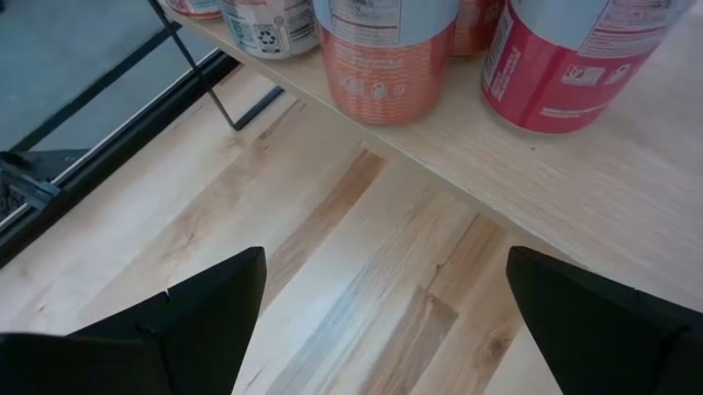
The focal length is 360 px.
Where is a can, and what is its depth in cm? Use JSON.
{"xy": [385, 38], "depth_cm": 14.1}
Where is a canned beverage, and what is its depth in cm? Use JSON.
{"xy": [271, 25], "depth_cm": 19.1}
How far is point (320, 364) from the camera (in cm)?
27.5
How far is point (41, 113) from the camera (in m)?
1.364
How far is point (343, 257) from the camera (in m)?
0.310
